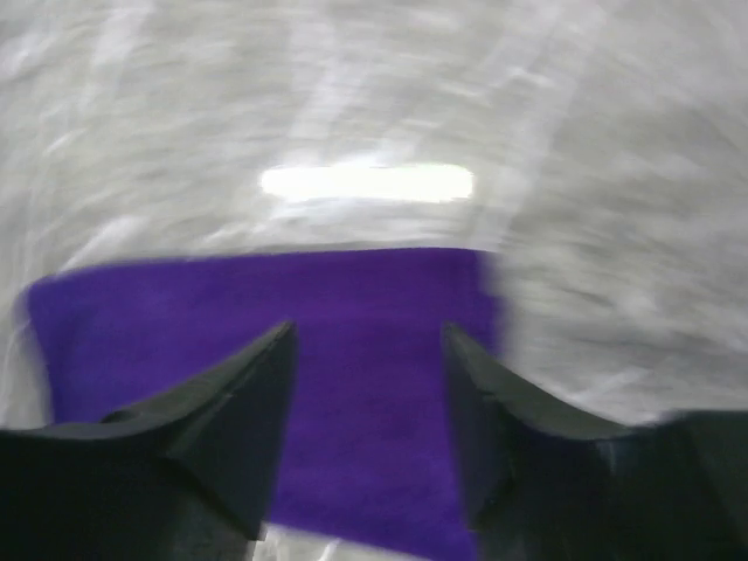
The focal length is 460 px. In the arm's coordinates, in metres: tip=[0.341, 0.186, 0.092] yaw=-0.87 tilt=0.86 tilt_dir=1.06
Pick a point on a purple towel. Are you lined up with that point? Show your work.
Purple towel: pixel (367, 476)
Going straight down, the gripper lands at: (437, 302)
Error right in the image ≈ -0.037 m
Error up in the image ≈ -0.097 m
Image right, in the arm's axes = (cos(yaw), sin(yaw)) = (cos(-0.87), sin(-0.87)) = (0.645, -0.764)
Image up, in the arm's axes = (-sin(yaw), cos(yaw)) = (0.764, 0.645)
Move = error right * image right + error up * image up = -0.037 * (0.645, -0.764) + (-0.097) * (0.764, 0.645) = (-0.098, -0.034) m
Goal = tip + move = (0.341, 0.186) + (-0.098, -0.034) = (0.243, 0.152) m
Distance to move = sqrt((-0.098)^2 + (-0.034)^2) = 0.104 m
Lined up (within 0.02 m)? 0.104 >= 0.02, so no
